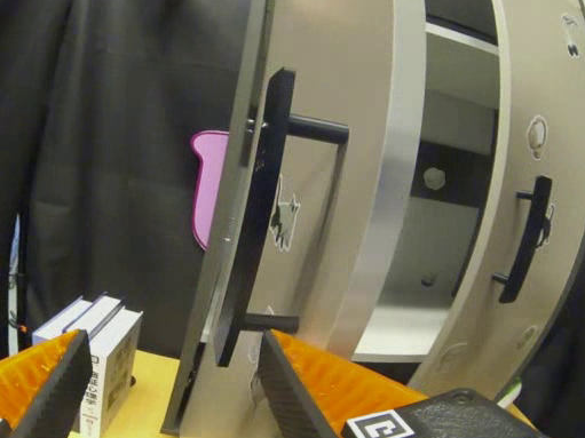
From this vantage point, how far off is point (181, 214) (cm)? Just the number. 69.8
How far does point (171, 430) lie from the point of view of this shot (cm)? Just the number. 42.9
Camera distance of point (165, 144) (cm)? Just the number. 66.3
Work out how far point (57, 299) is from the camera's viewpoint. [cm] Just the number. 66.8
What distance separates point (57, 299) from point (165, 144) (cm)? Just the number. 45.9
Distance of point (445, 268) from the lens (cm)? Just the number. 70.7
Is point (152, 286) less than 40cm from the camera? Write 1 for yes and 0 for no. 0
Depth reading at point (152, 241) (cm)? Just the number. 70.4
